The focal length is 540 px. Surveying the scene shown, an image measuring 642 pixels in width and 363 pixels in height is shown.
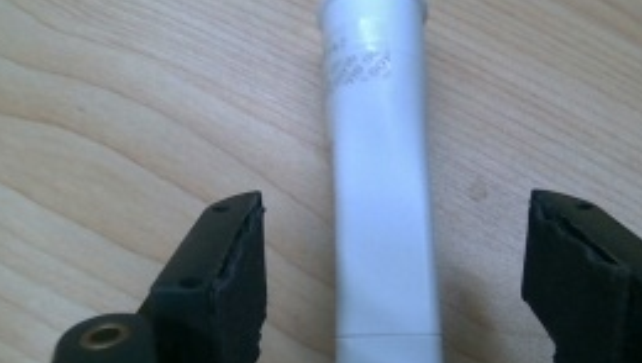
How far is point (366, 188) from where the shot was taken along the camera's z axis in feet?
0.346

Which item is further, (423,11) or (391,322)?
(423,11)

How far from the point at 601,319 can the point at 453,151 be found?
6.7 centimetres

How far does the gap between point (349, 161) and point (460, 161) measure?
0.036m

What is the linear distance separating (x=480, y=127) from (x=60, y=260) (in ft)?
0.342

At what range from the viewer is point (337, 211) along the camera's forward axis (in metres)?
0.106

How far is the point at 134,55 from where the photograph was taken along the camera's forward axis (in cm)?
14.3

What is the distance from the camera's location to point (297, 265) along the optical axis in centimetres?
12.2

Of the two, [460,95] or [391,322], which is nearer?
[391,322]

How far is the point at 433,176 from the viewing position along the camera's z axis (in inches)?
5.09

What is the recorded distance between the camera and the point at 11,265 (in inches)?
4.84

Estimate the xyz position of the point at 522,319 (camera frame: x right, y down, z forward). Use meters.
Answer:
(0.045, 0.031, 0.116)

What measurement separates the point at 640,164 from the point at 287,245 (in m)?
0.089

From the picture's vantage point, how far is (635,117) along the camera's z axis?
0.440 feet

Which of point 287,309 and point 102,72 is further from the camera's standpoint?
point 102,72

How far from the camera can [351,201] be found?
0.105m

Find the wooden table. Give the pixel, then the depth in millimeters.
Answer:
(13,82), 141 millimeters

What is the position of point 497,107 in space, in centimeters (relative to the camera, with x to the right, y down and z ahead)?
(4.5, -1.9, 13.6)
